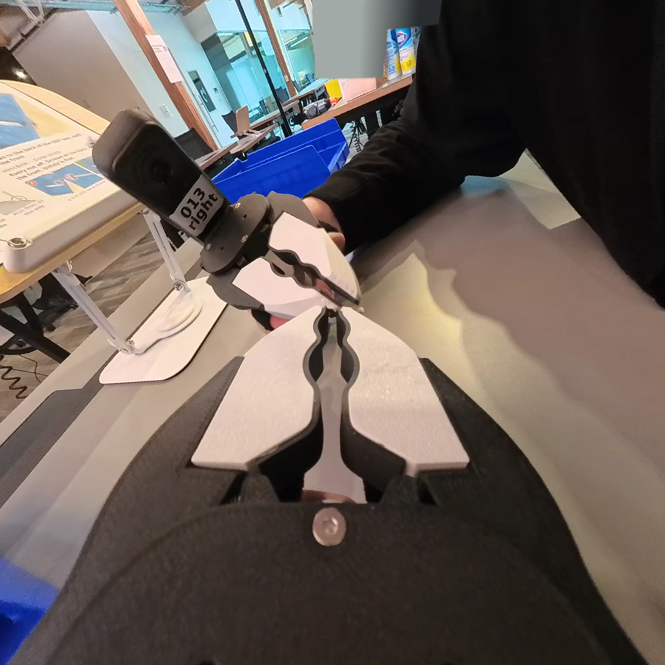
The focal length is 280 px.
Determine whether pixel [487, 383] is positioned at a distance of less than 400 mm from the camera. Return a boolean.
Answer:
true
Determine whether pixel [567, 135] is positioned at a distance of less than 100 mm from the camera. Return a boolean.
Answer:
false
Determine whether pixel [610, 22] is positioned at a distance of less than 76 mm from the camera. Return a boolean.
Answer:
false
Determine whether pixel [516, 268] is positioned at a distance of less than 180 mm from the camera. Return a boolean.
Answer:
false
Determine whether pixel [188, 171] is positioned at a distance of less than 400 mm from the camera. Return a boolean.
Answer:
true
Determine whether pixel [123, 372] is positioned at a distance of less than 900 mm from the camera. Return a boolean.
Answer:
true
